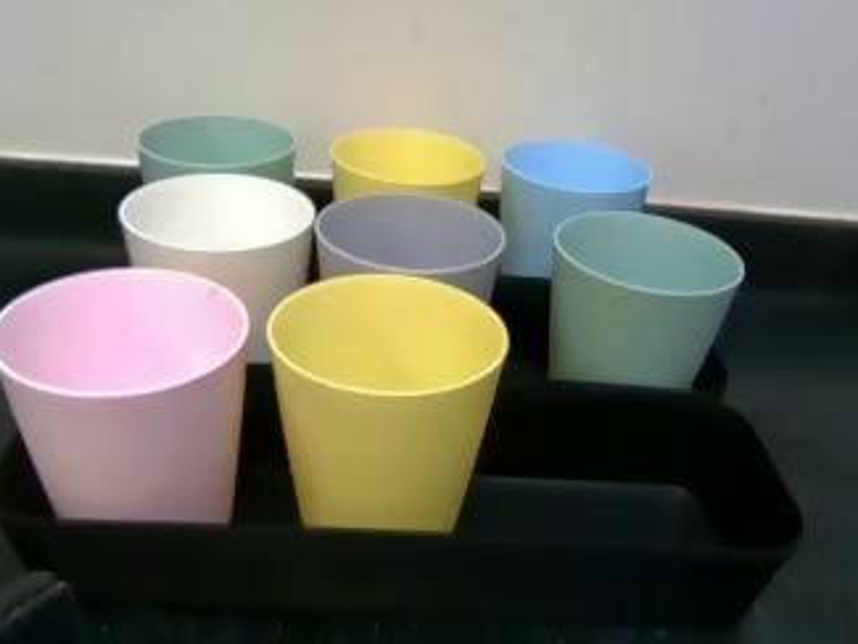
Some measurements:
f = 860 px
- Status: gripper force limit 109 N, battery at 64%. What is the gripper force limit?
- The gripper force limit is 109 N.
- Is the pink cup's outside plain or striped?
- Plain
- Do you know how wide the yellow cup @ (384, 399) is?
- 6.4cm.
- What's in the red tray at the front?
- The front tray is black; it holds cups.
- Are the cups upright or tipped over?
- Upright
